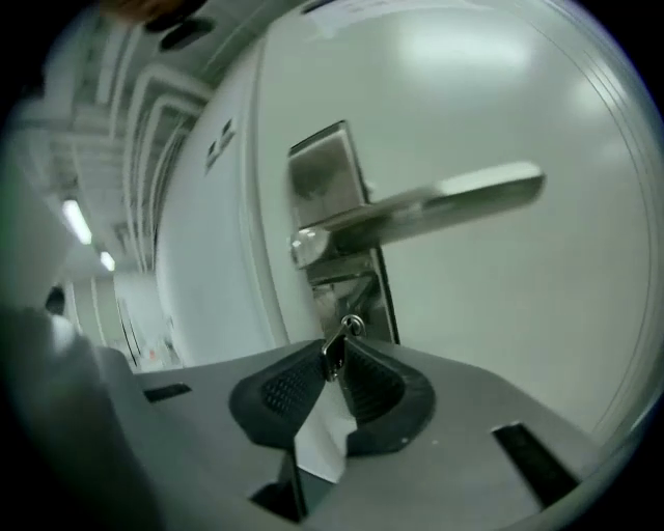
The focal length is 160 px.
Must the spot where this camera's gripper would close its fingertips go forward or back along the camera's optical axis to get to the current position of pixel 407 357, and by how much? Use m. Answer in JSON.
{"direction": "back", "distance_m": 0.036}

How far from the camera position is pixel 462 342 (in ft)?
0.36

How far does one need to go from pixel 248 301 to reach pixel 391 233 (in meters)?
0.30

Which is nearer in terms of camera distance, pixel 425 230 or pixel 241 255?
pixel 425 230

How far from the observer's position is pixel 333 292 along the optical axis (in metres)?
0.15

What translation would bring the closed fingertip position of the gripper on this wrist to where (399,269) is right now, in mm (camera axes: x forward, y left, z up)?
(27, -65, 47)

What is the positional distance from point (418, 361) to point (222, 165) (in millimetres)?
571

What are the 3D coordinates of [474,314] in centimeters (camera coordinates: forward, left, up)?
(10.4, -12.0, -4.5)

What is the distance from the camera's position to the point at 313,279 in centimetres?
16.3

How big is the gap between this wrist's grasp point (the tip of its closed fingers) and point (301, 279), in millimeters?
80

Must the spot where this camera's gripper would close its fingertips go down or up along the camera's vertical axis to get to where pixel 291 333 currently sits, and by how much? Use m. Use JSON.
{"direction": "down", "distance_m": 0.036}

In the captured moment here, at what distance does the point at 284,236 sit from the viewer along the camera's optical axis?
0.596 feet

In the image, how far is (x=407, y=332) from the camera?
0.437 ft

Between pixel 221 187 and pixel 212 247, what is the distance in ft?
0.57

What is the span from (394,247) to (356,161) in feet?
0.31

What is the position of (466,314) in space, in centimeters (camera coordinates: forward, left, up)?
(10.8, -11.3, -4.5)

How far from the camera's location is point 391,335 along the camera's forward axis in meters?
0.13

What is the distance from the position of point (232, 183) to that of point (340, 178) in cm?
31.9

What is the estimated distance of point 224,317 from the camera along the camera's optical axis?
0.39 m

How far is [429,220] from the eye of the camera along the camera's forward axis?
11.9 cm

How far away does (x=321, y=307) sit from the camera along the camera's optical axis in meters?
0.16

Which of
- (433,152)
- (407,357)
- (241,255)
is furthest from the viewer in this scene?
(241,255)

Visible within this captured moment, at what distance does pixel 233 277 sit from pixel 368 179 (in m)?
0.34

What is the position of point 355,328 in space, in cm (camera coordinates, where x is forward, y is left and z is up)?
(14.3, -2.0, -6.3)

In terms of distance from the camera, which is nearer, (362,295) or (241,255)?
(362,295)

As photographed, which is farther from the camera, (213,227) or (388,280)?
(213,227)

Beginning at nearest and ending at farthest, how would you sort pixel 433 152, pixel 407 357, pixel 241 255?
1. pixel 407 357
2. pixel 433 152
3. pixel 241 255
